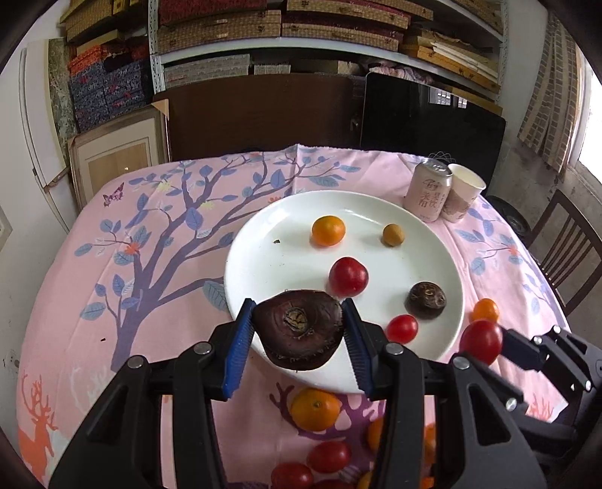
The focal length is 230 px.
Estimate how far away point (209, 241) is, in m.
0.288
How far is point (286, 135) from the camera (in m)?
0.952
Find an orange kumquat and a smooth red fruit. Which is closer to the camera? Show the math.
Orange kumquat: at (328, 230), depth ≈ 26.1 cm
Smooth red fruit: at (347, 276), depth ≈ 21.3 cm
Depths: 21.3 < 26.1
Closer to the camera: smooth red fruit
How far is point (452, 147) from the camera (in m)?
0.934
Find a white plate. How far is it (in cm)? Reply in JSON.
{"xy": [263, 263], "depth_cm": 25.6}
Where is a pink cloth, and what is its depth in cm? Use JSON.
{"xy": [150, 263], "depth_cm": 25.7}
